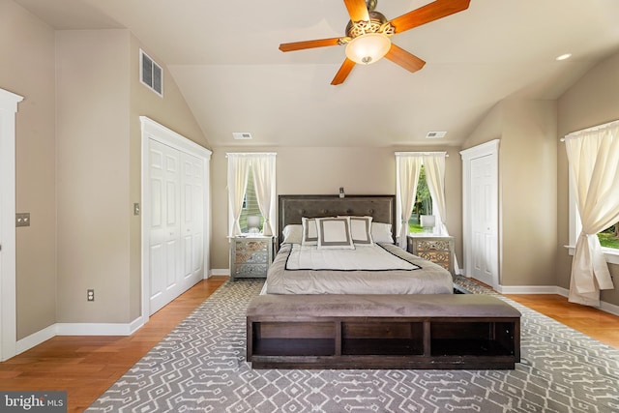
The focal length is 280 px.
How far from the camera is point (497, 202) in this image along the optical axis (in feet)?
13.9

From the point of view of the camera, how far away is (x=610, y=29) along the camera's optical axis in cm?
289

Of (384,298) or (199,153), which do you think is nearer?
(384,298)

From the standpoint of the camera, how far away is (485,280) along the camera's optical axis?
4.55 meters

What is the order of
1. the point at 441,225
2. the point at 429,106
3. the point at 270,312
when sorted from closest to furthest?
the point at 270,312, the point at 429,106, the point at 441,225

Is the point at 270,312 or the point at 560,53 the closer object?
the point at 270,312

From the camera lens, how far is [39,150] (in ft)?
8.80

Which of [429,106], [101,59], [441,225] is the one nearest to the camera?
[101,59]

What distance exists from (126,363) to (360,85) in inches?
159

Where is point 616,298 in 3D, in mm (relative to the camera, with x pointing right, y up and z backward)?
(3619, -1083, -3320)

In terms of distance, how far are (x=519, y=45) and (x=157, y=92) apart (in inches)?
164

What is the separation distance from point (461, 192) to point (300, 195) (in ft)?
9.79

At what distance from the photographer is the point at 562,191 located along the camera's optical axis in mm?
4043

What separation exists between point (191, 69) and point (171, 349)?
3.26 metres

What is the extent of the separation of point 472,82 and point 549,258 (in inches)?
110

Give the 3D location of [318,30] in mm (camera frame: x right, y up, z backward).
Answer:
(92, 1755, -2809)

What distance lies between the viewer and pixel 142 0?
244cm

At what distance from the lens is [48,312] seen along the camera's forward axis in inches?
109

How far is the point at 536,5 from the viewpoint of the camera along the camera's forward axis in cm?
252

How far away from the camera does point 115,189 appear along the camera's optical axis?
285cm

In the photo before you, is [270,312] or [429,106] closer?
[270,312]

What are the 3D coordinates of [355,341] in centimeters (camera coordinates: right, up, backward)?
(39, -116, -240)

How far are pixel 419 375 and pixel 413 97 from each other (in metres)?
3.57
